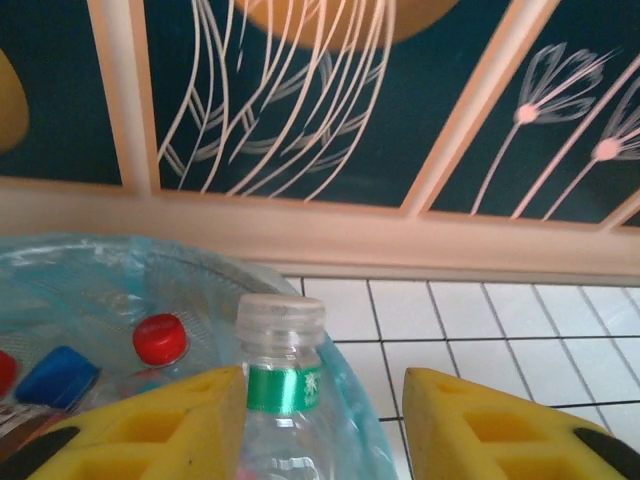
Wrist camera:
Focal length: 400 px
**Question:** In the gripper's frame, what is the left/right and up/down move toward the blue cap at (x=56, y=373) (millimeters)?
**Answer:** It's 129 mm left and 69 mm down in the gripper's frame.

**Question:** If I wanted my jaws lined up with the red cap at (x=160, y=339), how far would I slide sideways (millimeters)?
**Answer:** Close to 96 mm left.

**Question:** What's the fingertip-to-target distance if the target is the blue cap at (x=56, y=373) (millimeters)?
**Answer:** Around 163 mm to the blue cap at (x=56, y=373).

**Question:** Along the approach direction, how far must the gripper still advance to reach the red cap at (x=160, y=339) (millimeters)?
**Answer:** Roughly 115 mm ahead of the tips.

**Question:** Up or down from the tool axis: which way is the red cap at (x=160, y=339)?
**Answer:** To aim directly at the red cap at (x=160, y=339), the end effector must shift, in its own frame, down.

